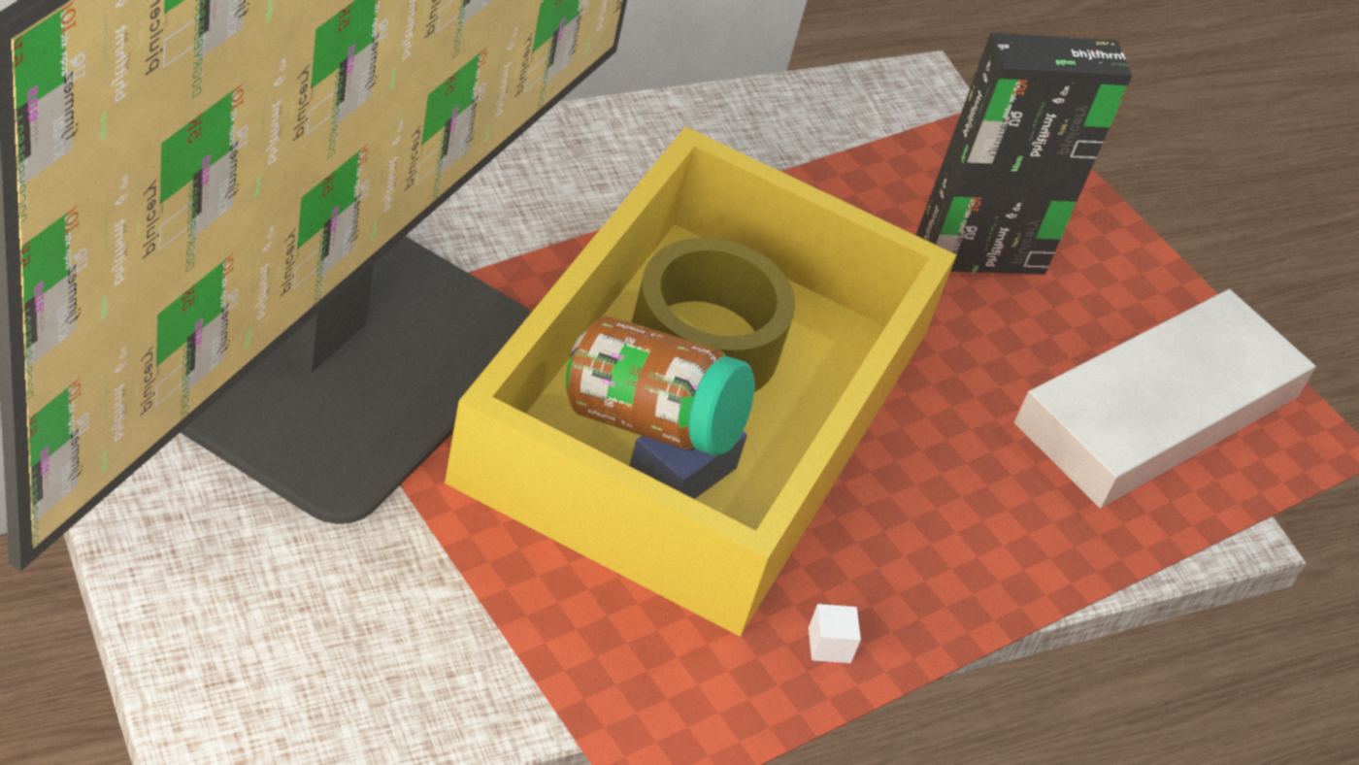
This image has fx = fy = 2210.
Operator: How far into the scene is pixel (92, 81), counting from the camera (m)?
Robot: 0.95
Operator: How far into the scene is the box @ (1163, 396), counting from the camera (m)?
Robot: 1.44
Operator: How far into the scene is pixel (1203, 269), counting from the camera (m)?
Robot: 2.59
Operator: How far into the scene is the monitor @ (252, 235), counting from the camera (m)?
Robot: 1.16
